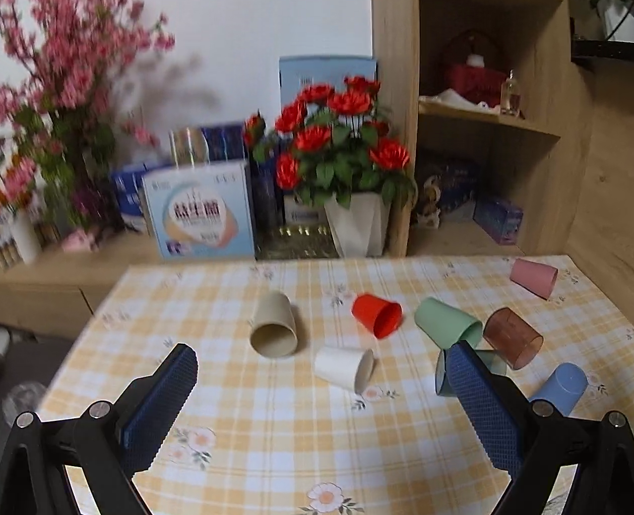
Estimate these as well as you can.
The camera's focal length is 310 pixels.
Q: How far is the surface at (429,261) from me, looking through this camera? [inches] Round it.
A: 28 in
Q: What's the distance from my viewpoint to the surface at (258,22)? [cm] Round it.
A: 73 cm
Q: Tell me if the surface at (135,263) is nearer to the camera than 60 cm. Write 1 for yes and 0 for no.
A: 0
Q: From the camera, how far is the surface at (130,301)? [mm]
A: 586 mm
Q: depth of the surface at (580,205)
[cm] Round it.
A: 63 cm
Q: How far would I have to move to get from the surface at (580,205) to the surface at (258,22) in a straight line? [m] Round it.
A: 1.09 m
